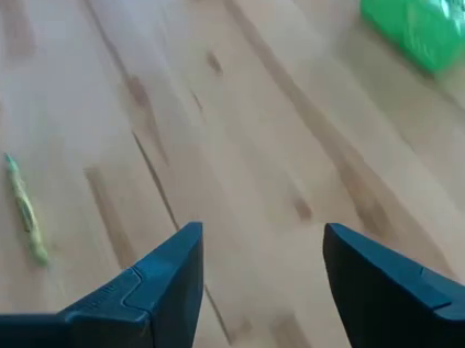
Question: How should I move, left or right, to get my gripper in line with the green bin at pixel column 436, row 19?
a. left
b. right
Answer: b. right

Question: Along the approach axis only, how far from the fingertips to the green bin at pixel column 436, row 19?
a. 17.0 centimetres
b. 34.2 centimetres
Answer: a. 17.0 centimetres

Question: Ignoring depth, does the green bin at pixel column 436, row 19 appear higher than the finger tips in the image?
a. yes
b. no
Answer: a. yes

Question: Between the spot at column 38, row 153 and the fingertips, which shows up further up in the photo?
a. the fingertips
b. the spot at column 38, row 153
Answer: b. the spot at column 38, row 153

